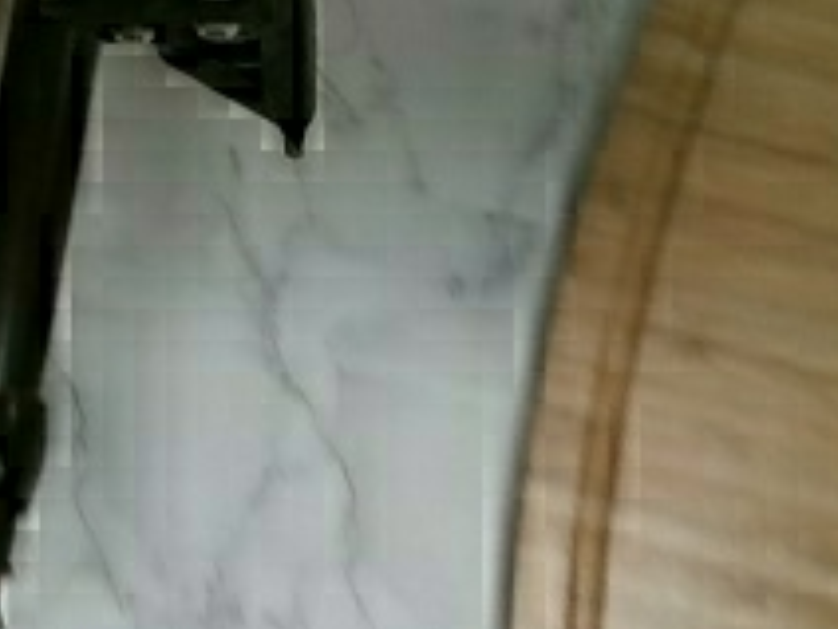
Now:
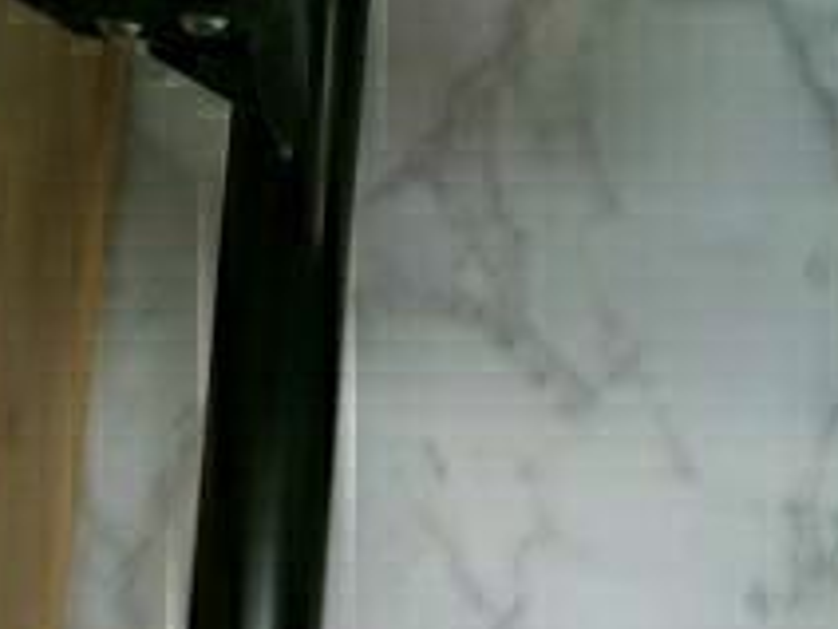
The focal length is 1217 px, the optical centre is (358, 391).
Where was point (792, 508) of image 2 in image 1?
[490, 216]
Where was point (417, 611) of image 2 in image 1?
[208, 271]
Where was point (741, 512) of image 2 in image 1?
[453, 218]
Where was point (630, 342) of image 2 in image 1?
[388, 86]
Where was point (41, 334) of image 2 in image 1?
out of view
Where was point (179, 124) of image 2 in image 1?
out of view
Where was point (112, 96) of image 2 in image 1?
out of view
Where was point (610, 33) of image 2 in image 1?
out of view
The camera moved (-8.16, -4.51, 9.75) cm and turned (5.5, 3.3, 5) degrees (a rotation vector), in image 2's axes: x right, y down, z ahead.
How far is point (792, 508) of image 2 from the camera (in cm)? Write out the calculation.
In image 1: (490, 216)
Lens distortion: small
Corrected for the turn = (490, 216) rotated by (-5.5, -3.3, -5) degrees = (408, 327)
Shift in x = 408 - 792 = -384 px
Pixels from centre = 408 - 358 = 50 px
Depth = (focal length * move right - pixels from centre * move ahead) / shift = (1217 * (-8.16) - 50 * 9.75) / (-384) = (-9930.72 - 487.5) / (-384) = -10418.22 / (-384) = 27.1 cm
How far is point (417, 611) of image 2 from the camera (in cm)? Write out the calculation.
In image 1: (208, 271)
Lens distortion: small
Corrected for the turn = (208, 271) rotated by (-5.5, -3.3, -5) degrees = (132, 404)
Shift in x = 132 - 417 = -285 px
Pixels from centre = 132 - 358 = -226 px
Depth = (focal length * move right - pixels from centre * move ahead) / shift = (1217 * (-8.16) - (-226) * 9.75) / (-285) = (-9930.72 - (-2203.5)) / (-285) = -7727.22 / (-285) = 27.1 cm
